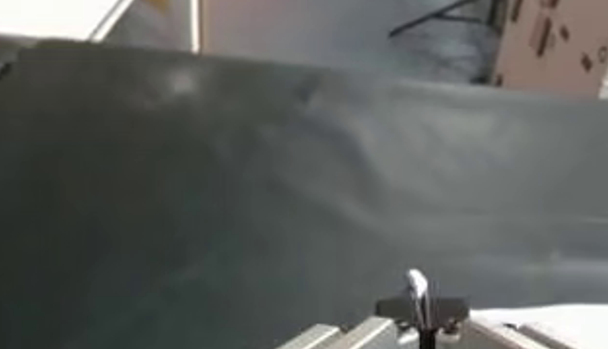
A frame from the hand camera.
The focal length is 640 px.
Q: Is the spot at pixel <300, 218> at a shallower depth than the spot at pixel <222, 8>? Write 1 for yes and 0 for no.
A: 1
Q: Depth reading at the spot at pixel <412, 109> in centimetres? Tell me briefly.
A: Roughly 46.5 centimetres.
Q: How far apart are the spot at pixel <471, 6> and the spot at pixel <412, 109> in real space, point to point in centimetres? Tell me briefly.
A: About 247.6 centimetres.
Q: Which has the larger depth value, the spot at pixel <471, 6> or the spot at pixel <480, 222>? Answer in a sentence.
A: The spot at pixel <471, 6>, it's more distant.
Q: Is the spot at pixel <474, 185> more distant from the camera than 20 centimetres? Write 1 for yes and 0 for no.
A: 1
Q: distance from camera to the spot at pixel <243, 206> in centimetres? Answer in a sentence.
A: The depth is 37.4 centimetres.
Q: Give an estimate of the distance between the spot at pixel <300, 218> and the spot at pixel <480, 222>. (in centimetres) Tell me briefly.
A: Roughly 10.7 centimetres.
